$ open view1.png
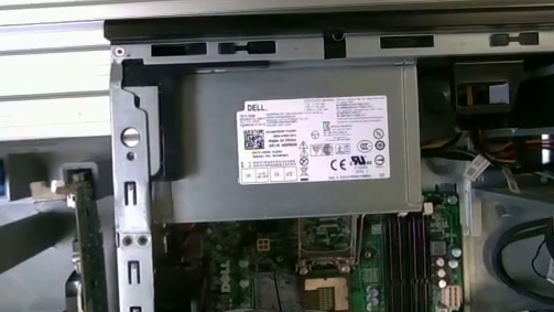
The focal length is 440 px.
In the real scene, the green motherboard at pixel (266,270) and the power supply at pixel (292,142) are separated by 17.4 cm, point to point.
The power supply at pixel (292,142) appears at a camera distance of 22.3 cm.
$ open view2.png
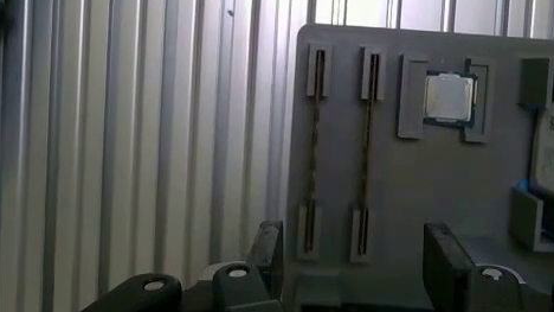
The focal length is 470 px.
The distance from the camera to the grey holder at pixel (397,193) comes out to 33.1 cm.
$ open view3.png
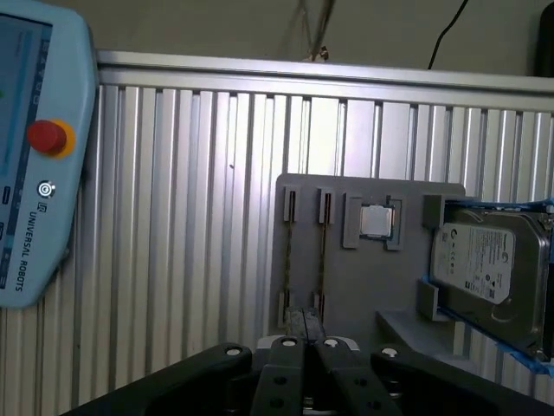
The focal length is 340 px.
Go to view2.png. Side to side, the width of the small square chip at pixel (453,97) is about 3.3 cm.
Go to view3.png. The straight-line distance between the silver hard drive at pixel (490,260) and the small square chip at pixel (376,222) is 11.3 cm.
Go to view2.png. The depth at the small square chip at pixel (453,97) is 32.2 cm.
